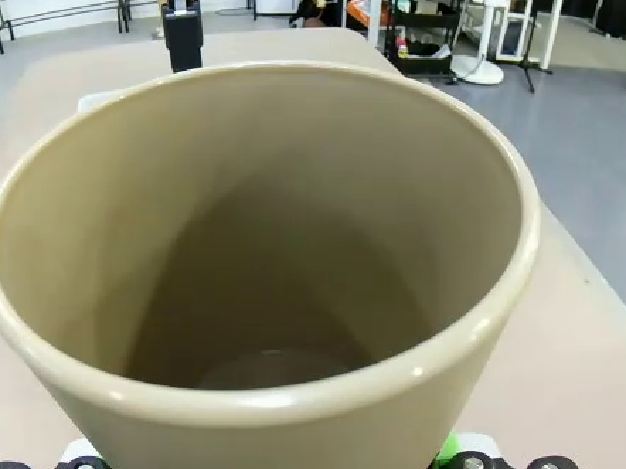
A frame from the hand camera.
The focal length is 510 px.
need distance the cup at 257,312 to the spot at pixel 285,41 0.752 m
Estimate the real-world distance between the spot at pixel 164,414 and the spot at pixel 249,111. 0.088 m or so.
Tell me how far it is between the spot at pixel 435,81 and the spot at pixel 75,254. The distance is about 2.938 m.
Which is nearer in depth, the spot at pixel 472,162 or the cup at 257,312? The spot at pixel 472,162 is in front.
How far into the scene is the spot at pixel 623,274, counting from the camera? It's about 1.680 m away.
